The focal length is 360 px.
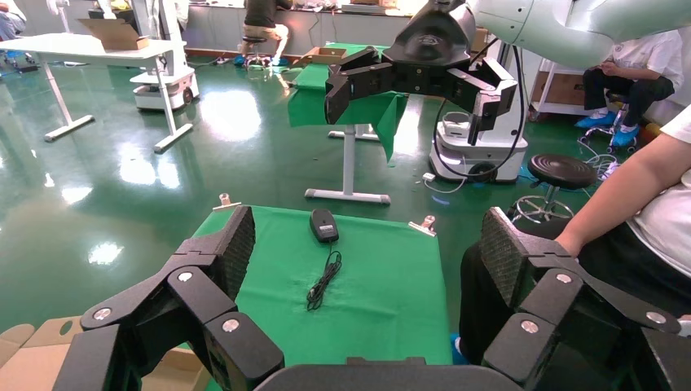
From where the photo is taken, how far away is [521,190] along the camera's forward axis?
2336 mm

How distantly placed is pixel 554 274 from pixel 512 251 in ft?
0.07

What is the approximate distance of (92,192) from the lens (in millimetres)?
2126

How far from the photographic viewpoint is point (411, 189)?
7.475 feet

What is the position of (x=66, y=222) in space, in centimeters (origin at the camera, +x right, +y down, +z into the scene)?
(-150.2, 12.4, 188.4)

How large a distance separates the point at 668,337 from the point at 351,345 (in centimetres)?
59.0

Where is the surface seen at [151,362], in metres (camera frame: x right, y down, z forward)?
(-0.055, 0.046, 0.099)

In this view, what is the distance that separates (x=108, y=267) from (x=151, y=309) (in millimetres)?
1886

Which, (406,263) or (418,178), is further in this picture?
(418,178)

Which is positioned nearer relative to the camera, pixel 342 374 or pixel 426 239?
pixel 342 374

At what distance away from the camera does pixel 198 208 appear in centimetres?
205.7

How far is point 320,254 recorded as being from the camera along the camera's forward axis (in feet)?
2.66

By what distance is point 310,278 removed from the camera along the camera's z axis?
0.75 m

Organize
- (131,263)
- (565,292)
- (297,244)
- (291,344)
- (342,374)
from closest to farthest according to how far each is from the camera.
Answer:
(342,374) < (565,292) < (291,344) < (297,244) < (131,263)

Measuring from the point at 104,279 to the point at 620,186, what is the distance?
188.3cm

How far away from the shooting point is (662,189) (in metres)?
0.60

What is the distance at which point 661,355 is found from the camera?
0.258 feet

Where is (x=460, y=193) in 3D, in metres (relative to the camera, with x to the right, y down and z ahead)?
(0.733, -0.040, 2.272)

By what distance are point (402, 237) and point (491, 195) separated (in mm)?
1607

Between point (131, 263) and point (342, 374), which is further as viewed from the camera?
point (131, 263)

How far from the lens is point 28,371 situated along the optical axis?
1.777 feet

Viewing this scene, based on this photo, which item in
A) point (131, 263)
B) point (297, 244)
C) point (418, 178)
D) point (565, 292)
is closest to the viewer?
point (565, 292)

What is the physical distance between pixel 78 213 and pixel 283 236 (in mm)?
1740
